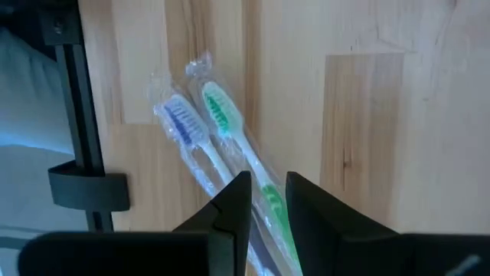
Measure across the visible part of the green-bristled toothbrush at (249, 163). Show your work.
True span ≈ 11.9 cm
Endpoints: (208, 81), (297, 259)
Span in the image = √((297 - 208)² + (259 - 81)²) = 199 px
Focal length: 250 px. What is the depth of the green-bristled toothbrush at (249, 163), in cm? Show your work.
Depth = focal length · true span / span in the image = 250 · 11.9 / 199 = 14.9 cm
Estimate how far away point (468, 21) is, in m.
0.112
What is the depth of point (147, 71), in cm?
14.4
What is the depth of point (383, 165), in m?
0.134
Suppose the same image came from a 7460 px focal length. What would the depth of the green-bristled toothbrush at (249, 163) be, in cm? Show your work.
Depth = focal length · true span / span in the image = 7460 · 11.9 / 199 = 446.1 cm
